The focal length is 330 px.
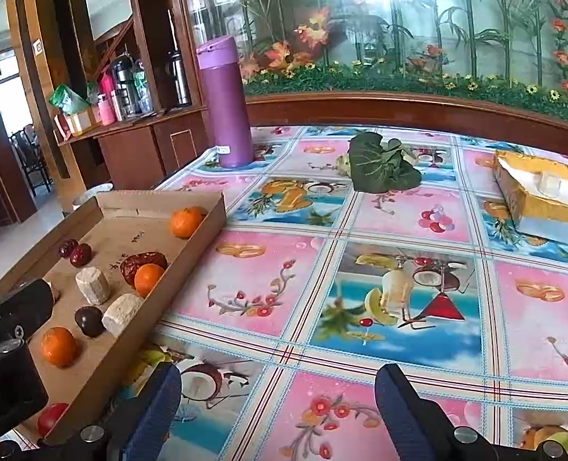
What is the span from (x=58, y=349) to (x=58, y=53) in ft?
7.192

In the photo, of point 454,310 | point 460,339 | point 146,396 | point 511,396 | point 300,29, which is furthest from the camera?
point 300,29

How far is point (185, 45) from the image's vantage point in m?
1.311

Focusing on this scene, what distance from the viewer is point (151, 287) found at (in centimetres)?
24.9

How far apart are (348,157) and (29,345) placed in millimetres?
430

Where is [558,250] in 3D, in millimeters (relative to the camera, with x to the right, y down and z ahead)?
(297, 7, 266)

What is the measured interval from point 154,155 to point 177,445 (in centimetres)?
152.0

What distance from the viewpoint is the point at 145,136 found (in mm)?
1437

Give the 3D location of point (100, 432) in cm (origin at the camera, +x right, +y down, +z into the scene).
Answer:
(-4.8, 5.0, 6.3)

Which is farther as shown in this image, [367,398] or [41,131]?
[41,131]

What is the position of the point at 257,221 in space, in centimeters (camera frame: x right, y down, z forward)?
(-3.0, -1.1, 36.9)

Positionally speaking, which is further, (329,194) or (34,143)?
(34,143)

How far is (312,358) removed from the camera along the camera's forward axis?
0.669 feet

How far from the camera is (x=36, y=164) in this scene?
3.403 meters

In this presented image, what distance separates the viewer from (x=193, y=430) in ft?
0.539

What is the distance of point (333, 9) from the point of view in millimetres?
1102

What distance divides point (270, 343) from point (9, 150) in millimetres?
3957

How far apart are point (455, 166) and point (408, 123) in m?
0.826

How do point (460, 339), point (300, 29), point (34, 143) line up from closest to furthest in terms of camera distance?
point (460, 339), point (300, 29), point (34, 143)

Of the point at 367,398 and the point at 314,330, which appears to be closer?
the point at 367,398

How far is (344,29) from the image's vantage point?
3.752ft

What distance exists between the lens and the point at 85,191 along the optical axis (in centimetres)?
191.9

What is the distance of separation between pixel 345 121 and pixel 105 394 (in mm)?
1285
